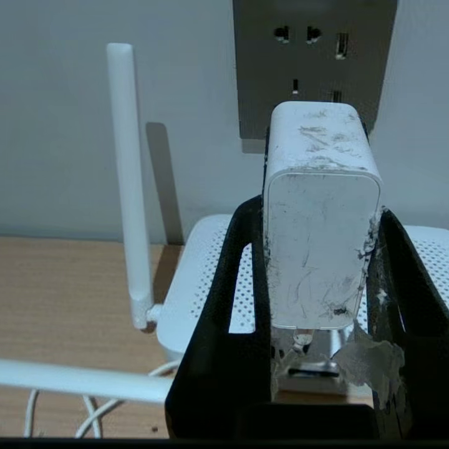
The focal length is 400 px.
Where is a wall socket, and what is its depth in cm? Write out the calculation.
Position in the image: (315, 57)
Opposite edges: (236, 77), (384, 77)
Size in pixels = 384 - 236 = 148 px
Physical size ≈ 8.9 cm
Depth = focal length * physical size / size in pixels = 400 * 8.9 / 148 = 24.1 cm
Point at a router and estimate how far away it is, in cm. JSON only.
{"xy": [440, 262], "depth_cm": 28.4}
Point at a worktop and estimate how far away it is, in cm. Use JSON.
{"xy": [4, 281], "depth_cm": 32.4}
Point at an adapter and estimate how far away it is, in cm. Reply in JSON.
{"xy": [317, 225], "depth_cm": 10.4}
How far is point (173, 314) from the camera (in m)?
0.27
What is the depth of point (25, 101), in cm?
28.3
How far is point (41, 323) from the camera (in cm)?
29.7
